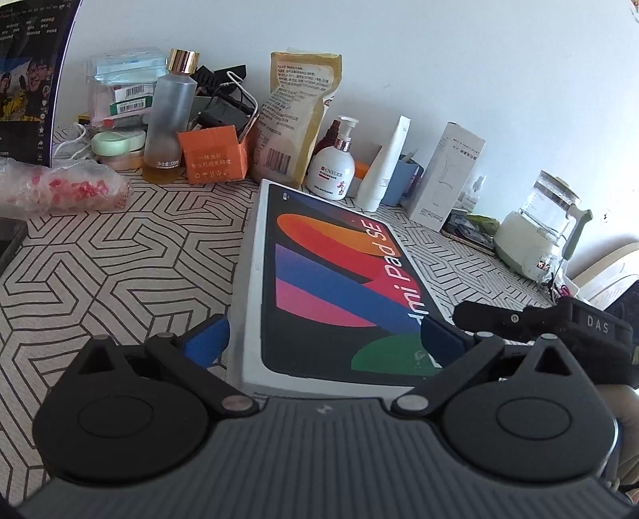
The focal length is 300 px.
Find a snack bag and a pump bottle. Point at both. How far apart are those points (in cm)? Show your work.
Snack bag: pixel (296, 120), depth: about 38.7 cm
Pump bottle: pixel (332, 168), depth: about 48.8 cm
Offset across the image: about 6.8 cm
Depth offset = 48.8 - 38.7 = 10.1 cm
Total distance = sqrt(offset across the image^2 + depth offset^2) = sqrt(6.8^2 + 10.1^2) = 12.2 cm
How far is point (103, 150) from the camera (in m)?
0.31
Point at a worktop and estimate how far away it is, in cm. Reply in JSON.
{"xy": [120, 272], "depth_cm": 21.5}
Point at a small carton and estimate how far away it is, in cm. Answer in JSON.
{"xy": [214, 156], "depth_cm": 36.9}
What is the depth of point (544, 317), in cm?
12.7
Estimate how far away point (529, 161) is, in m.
0.64
